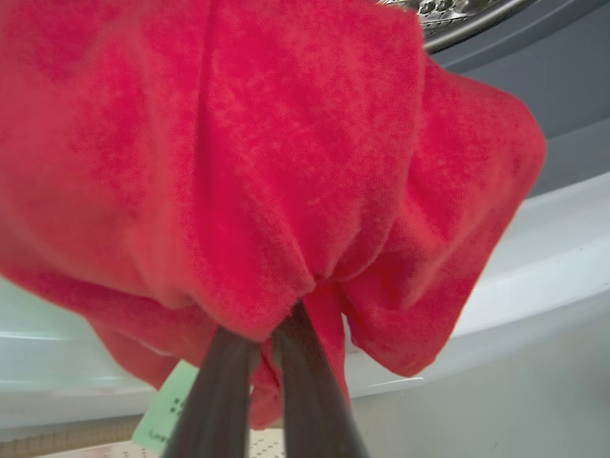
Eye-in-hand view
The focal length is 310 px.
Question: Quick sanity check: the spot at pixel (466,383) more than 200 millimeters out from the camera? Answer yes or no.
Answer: yes

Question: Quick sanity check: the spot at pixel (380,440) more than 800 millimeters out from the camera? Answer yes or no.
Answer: no

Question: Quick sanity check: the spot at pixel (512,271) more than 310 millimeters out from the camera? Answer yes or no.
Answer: no

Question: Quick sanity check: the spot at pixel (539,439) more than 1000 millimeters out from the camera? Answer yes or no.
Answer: no

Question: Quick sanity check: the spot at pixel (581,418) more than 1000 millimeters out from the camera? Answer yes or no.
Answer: no

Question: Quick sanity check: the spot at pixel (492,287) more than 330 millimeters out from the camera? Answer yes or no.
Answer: no

